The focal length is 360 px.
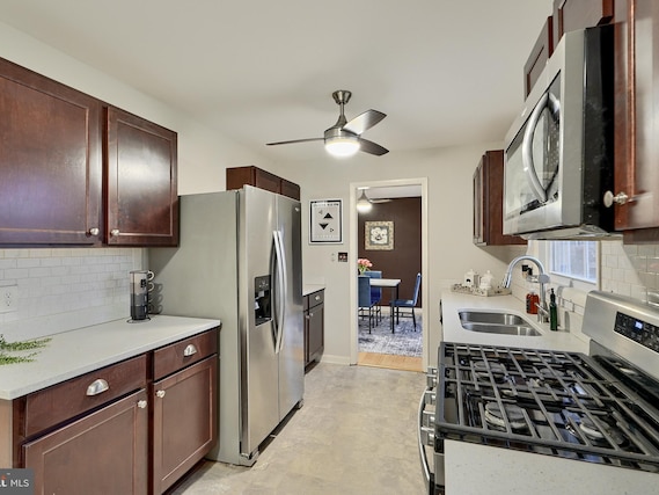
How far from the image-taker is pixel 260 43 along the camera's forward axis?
6.23 ft

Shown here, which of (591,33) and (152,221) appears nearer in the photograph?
(591,33)

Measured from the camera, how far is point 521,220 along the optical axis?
110cm

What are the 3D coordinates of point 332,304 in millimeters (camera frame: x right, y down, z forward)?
(37, 675, 4282)

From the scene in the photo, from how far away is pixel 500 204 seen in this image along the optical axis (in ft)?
9.14

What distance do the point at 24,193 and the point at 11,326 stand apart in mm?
702

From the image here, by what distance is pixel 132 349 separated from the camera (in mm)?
1647

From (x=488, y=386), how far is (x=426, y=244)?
3006 millimetres

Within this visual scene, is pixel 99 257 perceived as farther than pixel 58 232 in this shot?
Yes

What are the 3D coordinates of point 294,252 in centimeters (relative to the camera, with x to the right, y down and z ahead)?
(-28, 4, 290)

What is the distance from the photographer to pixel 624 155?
68 centimetres

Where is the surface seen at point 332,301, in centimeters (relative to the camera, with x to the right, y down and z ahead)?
(4, 65, 428)

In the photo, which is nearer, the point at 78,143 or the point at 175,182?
the point at 78,143

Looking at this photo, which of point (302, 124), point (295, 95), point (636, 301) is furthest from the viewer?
point (302, 124)

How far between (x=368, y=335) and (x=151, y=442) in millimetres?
4086

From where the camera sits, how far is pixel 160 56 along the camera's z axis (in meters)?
2.01

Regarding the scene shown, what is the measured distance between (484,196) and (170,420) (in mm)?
2699

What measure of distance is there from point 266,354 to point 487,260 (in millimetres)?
2549

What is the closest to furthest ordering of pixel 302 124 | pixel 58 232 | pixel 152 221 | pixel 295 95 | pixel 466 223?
pixel 58 232
pixel 152 221
pixel 295 95
pixel 302 124
pixel 466 223

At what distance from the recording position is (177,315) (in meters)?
2.36

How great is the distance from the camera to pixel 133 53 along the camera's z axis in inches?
77.9

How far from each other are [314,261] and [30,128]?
3.14 meters

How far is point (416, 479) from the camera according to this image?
83.8 inches
